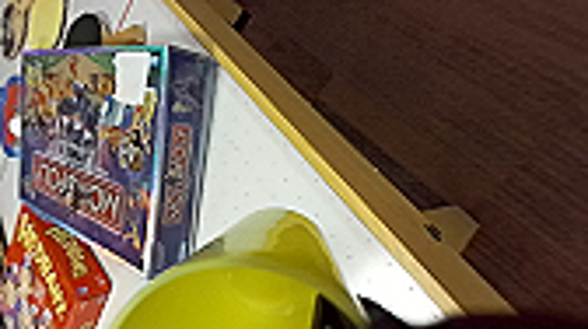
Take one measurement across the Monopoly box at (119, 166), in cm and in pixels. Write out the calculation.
True size ≈ 25.5 cm
Edges: (119, 47), (119, 253)
Size in the image = 253 − 47 = 206 px
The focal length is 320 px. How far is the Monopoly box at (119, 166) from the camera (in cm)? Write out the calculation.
Depth = focal length × true size ÷ size in the image = 320 × 25.5 ÷ 206 = 39.6 cm
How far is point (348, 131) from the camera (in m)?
1.077
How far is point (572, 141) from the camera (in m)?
0.769
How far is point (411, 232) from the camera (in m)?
0.296
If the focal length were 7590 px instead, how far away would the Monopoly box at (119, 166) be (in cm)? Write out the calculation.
Depth = focal length × true size ÷ size in the image = 7590 × 25.5 ÷ 206 = 939.5 cm
